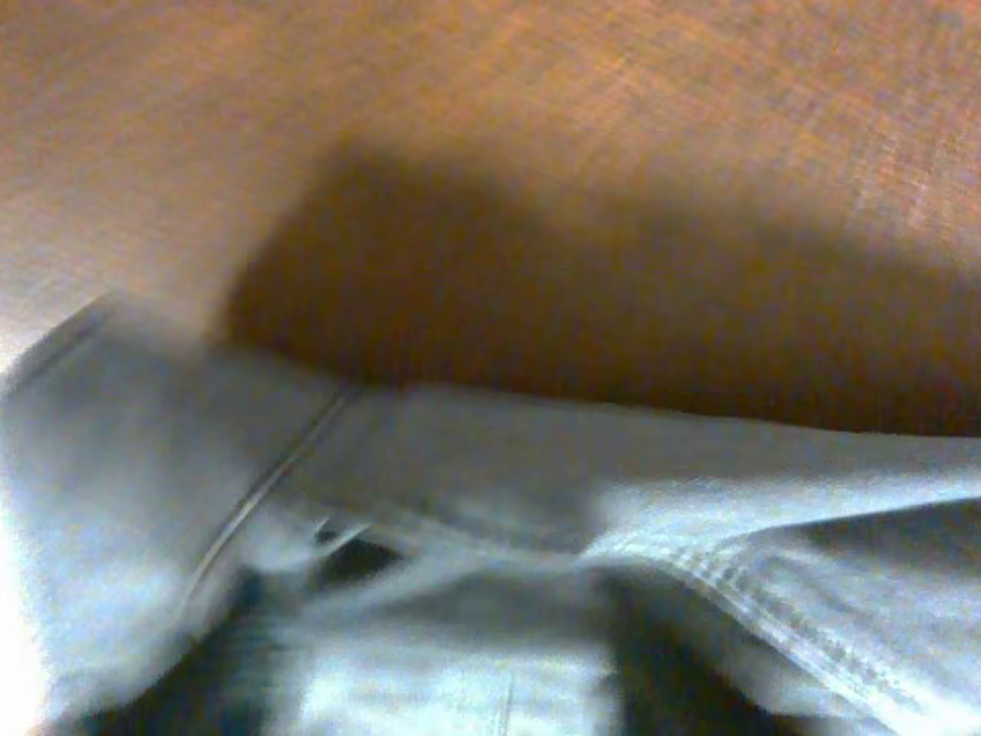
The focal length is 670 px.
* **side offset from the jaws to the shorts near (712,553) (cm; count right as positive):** 5.8
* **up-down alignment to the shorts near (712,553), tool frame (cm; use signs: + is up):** -2.6
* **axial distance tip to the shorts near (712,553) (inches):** 1.6
